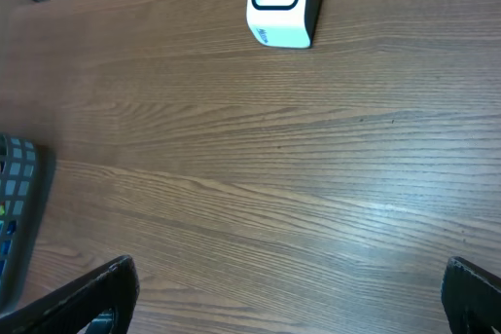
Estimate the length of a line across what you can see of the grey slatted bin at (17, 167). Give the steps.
Real size ~ 31.5 cm
Edge pixels: (17, 138), (17, 300)
Size in the image = 300 - 138 = 162 px
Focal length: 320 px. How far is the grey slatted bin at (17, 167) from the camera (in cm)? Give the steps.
Depth = focal length * real size / size in the image = 320 * 31.5 / 162 = 62.2 cm
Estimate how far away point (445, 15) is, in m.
0.403
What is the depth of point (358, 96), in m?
0.427
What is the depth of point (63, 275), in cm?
57.8
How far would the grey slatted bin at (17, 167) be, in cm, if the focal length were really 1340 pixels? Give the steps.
Depth = focal length * real size / size in the image = 1340 * 31.5 / 162 = 260.6 cm
